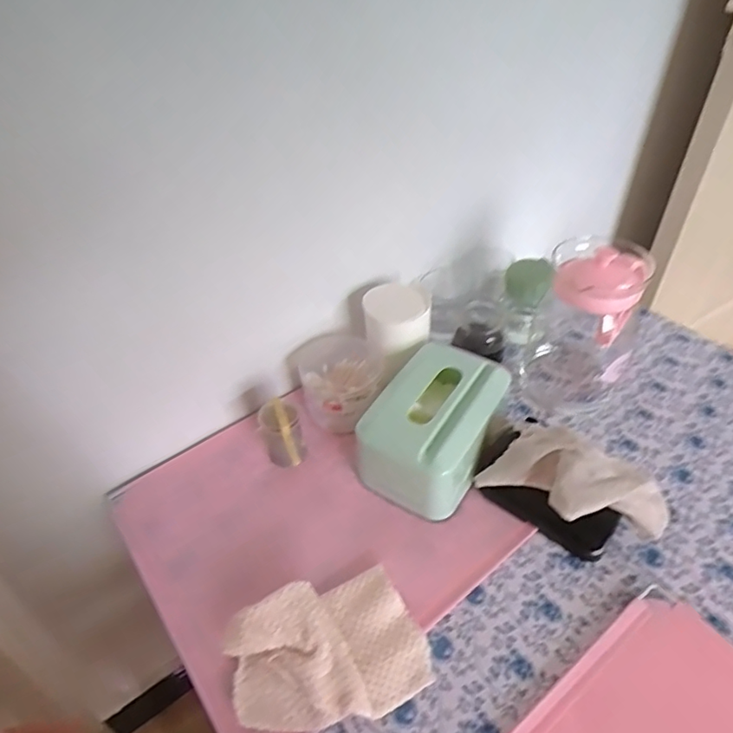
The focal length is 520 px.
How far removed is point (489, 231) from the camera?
80.2 cm

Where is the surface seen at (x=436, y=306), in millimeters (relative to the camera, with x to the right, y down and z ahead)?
(107, -92, 796)

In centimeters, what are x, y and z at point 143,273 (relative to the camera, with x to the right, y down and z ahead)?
(-19.7, -8.2, 45.9)

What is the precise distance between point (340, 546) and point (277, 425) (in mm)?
147

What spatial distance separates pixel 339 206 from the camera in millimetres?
578

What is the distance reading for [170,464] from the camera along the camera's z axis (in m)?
0.641

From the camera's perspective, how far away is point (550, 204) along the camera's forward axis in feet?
2.757

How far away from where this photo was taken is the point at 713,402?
2.250ft

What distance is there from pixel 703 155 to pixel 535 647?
841 millimetres

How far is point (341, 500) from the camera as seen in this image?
23.41 inches

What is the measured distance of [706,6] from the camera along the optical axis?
2.620ft

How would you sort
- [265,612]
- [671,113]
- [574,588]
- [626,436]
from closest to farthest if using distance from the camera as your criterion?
1. [265,612]
2. [574,588]
3. [626,436]
4. [671,113]

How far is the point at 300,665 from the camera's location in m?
0.442

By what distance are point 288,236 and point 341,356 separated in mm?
206

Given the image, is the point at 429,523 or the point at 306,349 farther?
the point at 306,349

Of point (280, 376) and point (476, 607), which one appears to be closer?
point (476, 607)

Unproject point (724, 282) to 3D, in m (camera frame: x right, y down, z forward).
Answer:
(0.862, -0.201, 1.252)

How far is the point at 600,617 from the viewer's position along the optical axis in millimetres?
491

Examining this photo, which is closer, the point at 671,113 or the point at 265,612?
the point at 265,612

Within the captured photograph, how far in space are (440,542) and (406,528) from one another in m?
0.038

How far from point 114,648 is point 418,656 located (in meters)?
0.624

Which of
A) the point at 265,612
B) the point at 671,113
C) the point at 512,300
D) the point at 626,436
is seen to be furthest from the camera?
the point at 671,113

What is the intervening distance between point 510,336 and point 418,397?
25.1cm
